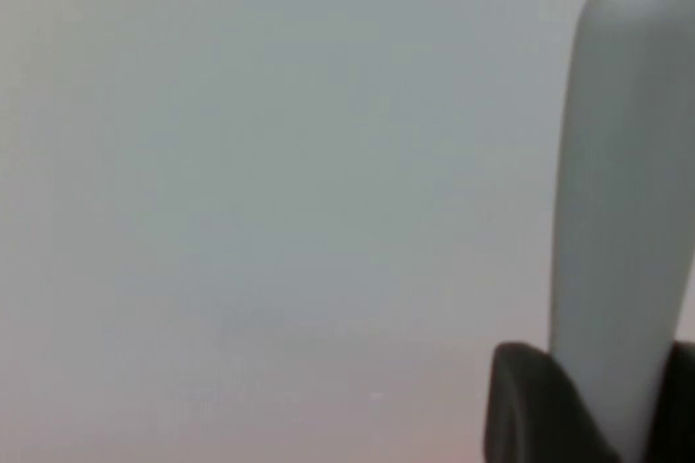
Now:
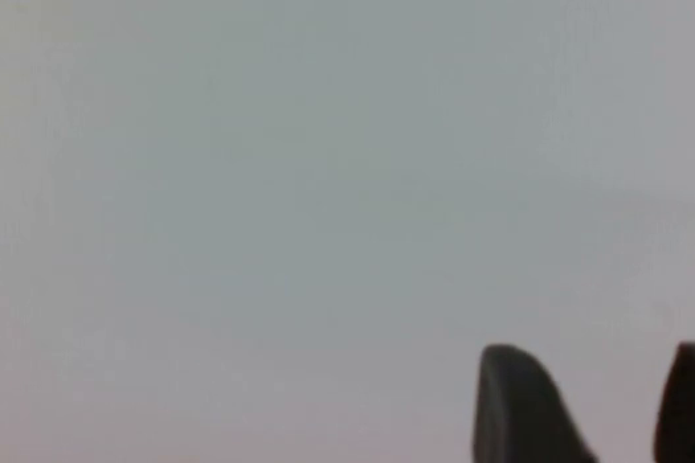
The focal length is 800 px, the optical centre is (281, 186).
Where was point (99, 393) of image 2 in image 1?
[133, 234]
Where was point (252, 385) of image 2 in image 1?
[331, 218]
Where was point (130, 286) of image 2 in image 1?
[179, 94]
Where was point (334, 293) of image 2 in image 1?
[454, 87]
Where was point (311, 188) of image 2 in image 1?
out of view
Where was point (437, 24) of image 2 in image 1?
out of view
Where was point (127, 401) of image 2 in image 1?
[167, 244]
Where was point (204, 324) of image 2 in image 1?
[273, 140]
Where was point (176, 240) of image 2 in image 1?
[244, 28]
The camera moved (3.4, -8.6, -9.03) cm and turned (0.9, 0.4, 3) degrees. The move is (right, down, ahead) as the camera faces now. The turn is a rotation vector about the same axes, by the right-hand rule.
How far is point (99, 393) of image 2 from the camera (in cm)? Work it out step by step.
Same point in image 1: (133, 234)
Lens distortion: small
Without the rotation = (133, 234) rotated by (-0.9, -0.4, -3) degrees = (130, 255)
Parallax in y = 255 − 393 = -138 px
Pixels from centre = 255 − 186 = 69 px
Depth = (focal length × move down − pixels from centre × move ahead) / parallax = (800 × (-8.6) − 69 × (-9.03)) / (-138) = (-6880 − (-623.07)) / (-138) = -6256.93 / (-138) = 45.3 cm
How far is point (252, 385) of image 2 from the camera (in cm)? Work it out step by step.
Same point in image 1: (331, 218)
Lens distortion: small
Without the rotation = (331, 218) rotated by (-0.9, -0.4, -3) degrees = (327, 228)
Parallax in y = 228 − 385 = -157 px
Pixels from centre = 228 − 186 = 42 px
Depth = (focal length × move down − pixels from centre × move ahead) / parallax = (800 × (-8.6) − 42 × (-9.03)) / (-157) = (-6880 − (-379.26)) / (-157) = -6500.74 / (-157) = 41.4 cm
